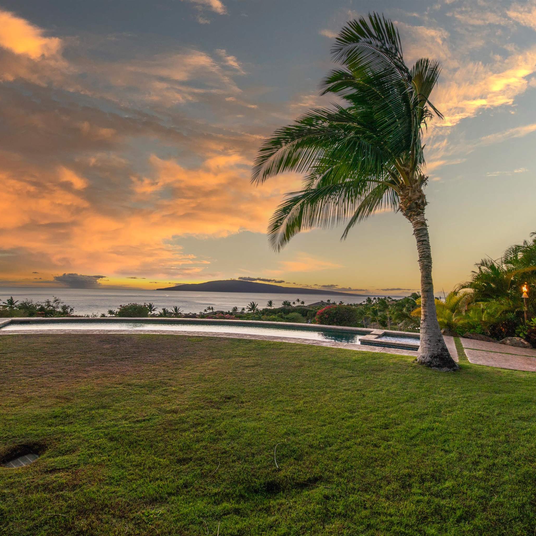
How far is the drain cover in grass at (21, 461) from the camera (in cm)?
261.9
